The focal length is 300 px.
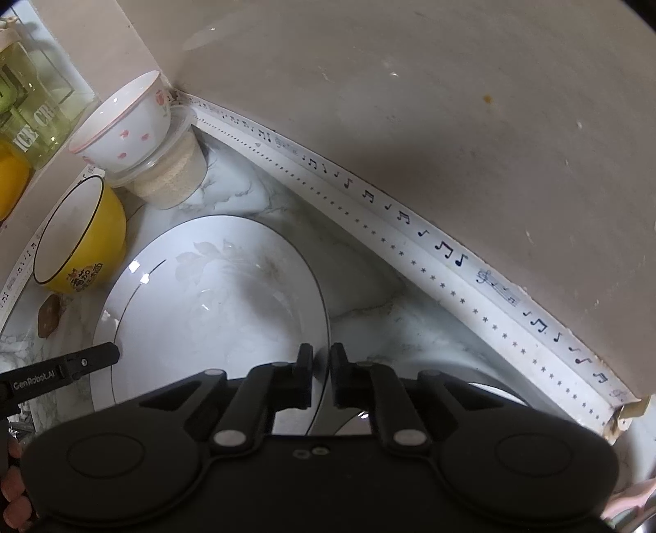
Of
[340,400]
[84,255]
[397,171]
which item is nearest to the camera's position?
[340,400]

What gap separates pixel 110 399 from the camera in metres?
0.181

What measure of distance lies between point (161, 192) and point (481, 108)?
0.308m

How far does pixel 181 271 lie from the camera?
241 millimetres

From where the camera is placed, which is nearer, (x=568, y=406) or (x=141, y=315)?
(x=568, y=406)

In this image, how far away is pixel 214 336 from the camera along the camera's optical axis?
8.79 inches

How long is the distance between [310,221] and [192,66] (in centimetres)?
17.6

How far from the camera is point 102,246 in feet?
0.791

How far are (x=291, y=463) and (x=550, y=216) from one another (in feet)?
0.332

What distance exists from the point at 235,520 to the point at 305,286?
0.146 m

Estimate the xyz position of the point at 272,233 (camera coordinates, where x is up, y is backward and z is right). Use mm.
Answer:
(29, -190, -31)

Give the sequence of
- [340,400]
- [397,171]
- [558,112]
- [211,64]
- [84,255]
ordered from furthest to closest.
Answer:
[84,255] > [211,64] > [397,171] > [340,400] > [558,112]

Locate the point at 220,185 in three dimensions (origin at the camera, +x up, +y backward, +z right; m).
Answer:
(0.098, -0.298, -0.106)

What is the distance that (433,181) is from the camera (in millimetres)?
118

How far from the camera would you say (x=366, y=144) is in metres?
0.133

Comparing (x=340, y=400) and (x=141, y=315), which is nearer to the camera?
(x=340, y=400)

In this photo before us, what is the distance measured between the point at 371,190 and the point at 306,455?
0.141 m

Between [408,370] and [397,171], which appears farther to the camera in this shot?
[408,370]

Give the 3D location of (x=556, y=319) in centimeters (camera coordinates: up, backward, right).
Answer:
(-1.9, -10.9, 10.8)

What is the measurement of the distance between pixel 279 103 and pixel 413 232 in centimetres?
10.8

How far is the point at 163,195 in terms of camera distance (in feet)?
0.952

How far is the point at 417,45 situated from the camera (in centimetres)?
6.7

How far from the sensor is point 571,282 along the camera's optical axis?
0.286 ft
